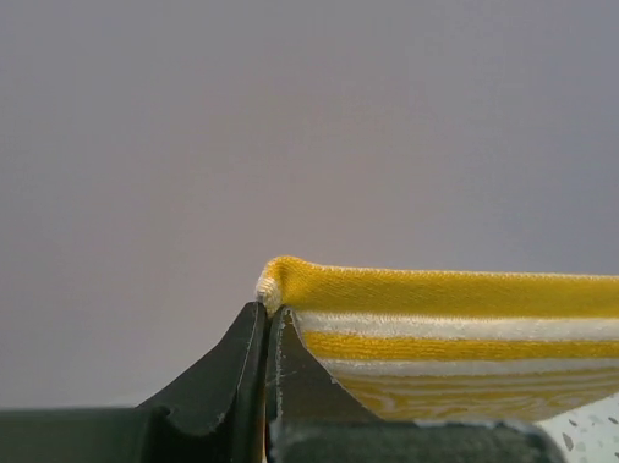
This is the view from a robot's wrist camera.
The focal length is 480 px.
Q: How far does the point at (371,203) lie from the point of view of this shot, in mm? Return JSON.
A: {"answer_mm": 578}
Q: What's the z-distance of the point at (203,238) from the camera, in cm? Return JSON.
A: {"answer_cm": 54.4}
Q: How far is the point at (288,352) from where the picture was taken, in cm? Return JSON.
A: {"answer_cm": 10.2}
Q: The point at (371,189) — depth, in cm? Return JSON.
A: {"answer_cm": 56.5}
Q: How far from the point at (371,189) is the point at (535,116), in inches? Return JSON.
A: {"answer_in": 8.2}
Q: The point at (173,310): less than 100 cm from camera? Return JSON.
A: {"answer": true}
